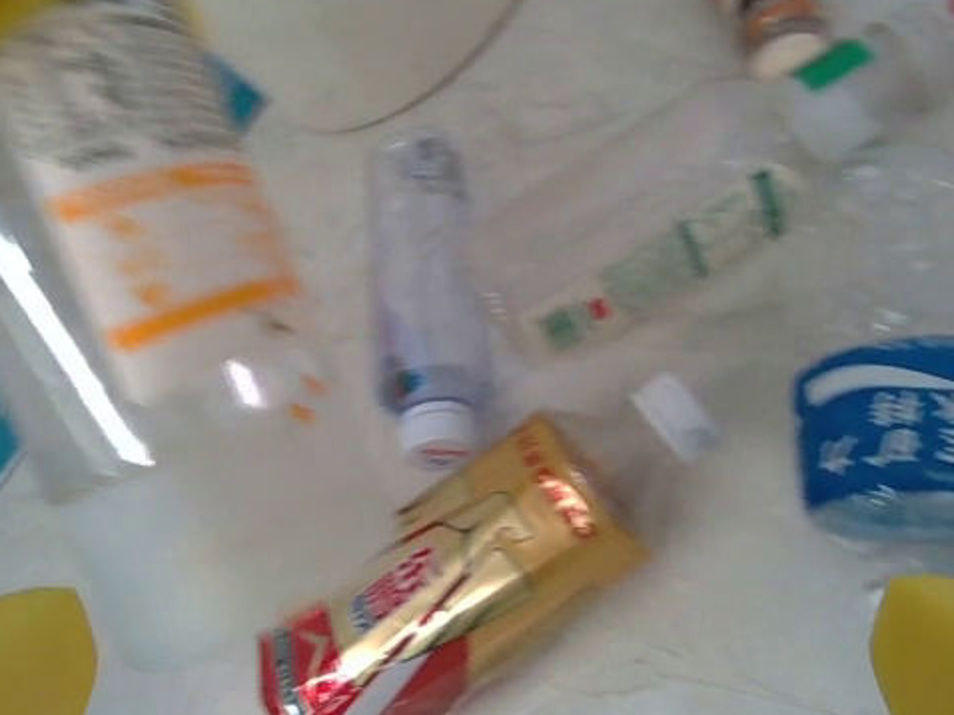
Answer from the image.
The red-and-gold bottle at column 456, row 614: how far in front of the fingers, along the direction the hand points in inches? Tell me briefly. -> Estimated 4.7in.
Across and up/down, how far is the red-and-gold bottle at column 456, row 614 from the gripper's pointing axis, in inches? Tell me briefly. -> Shift 0.2in to the left and 4.9in down.
